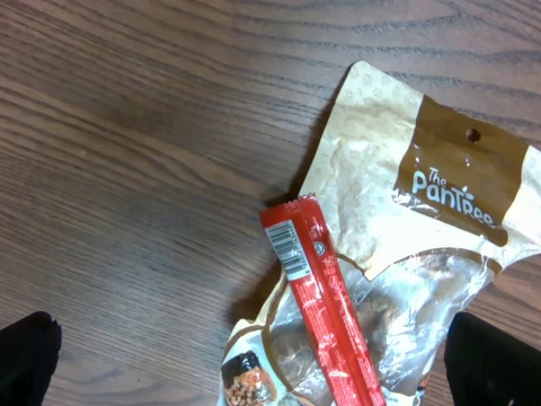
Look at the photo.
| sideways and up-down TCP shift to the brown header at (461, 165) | 0.12 m right and 0.01 m up. |
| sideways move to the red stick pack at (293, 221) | 0.03 m right. |
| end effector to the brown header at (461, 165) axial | 0.11 m. |
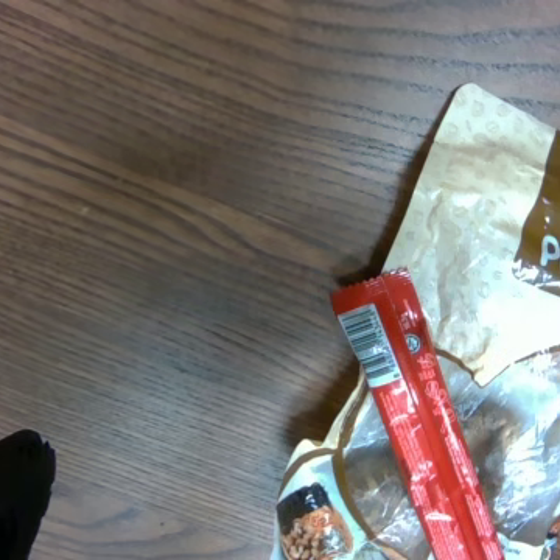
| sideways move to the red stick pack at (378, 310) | 0.03 m right. |
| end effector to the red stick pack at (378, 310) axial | 0.11 m. |
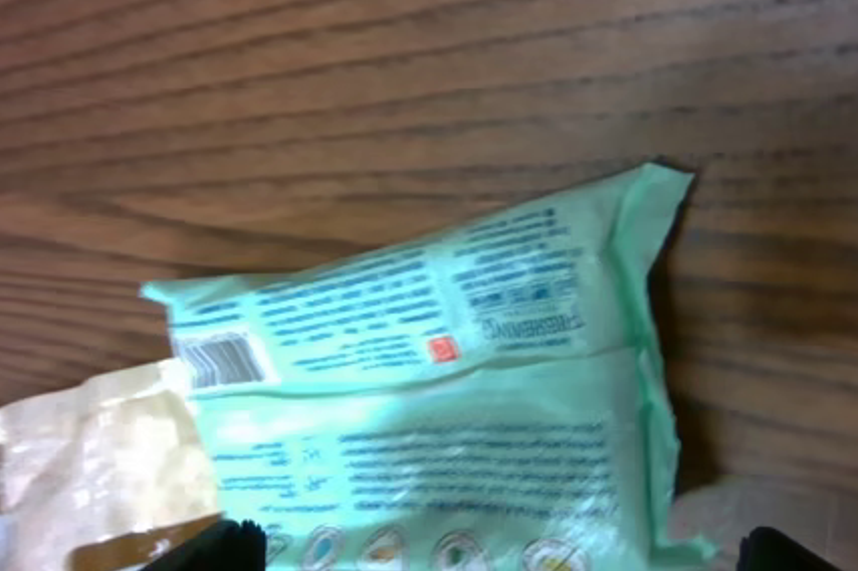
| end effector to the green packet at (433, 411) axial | 0.04 m. |
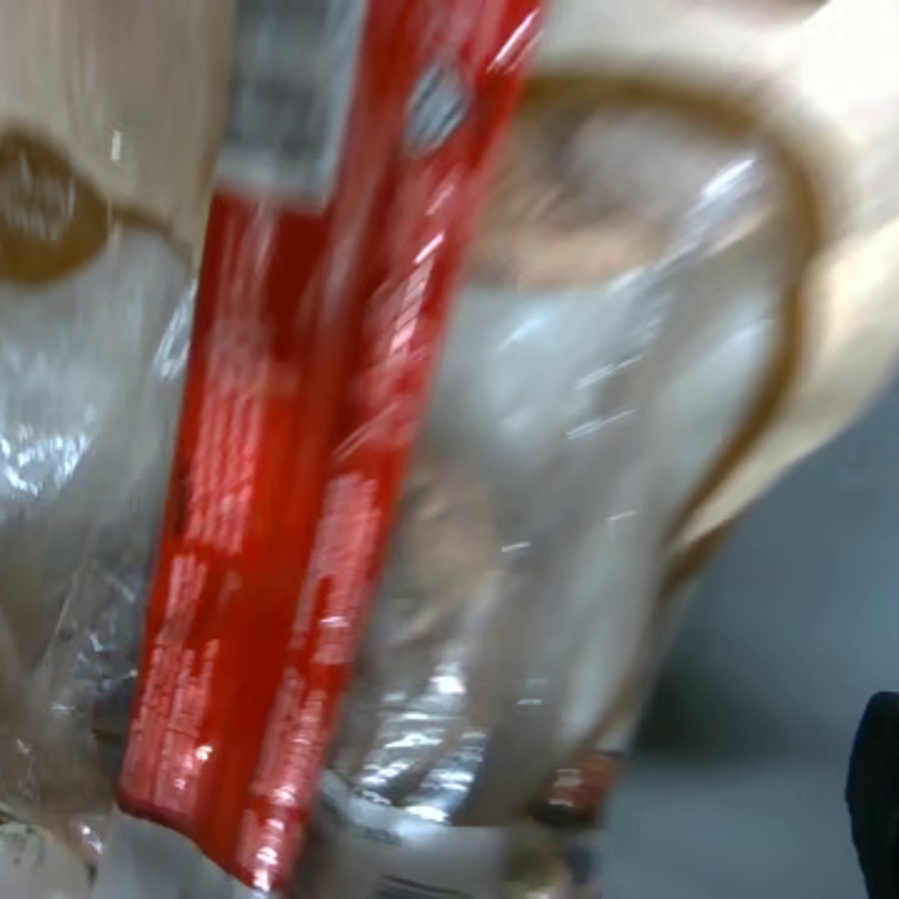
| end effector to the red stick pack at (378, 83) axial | 0.02 m. |
